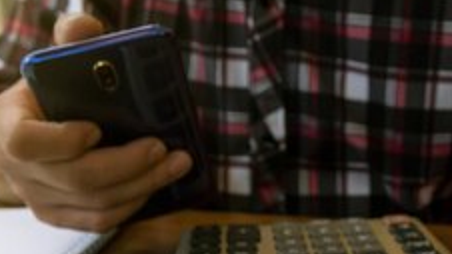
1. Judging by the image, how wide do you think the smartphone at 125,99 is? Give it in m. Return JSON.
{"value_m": 0.067}
